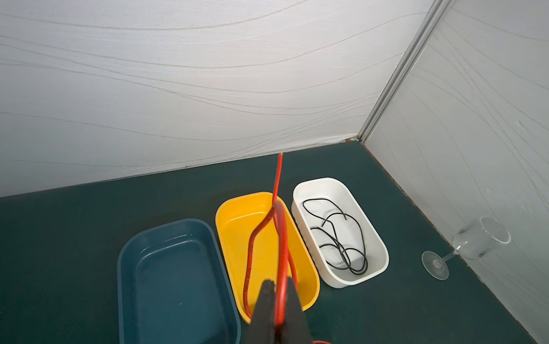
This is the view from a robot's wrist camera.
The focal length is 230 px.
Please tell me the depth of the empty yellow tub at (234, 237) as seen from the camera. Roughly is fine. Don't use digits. five hundred twenty-two millimetres
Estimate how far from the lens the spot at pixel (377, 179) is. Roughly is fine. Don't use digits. seven hundred fifty-nine millimetres
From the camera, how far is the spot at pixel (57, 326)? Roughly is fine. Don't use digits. three hundred seventy-one millimetres
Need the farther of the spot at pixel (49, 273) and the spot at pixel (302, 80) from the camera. the spot at pixel (302, 80)
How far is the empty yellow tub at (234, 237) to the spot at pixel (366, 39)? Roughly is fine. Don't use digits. five hundred seventy-nine millimetres
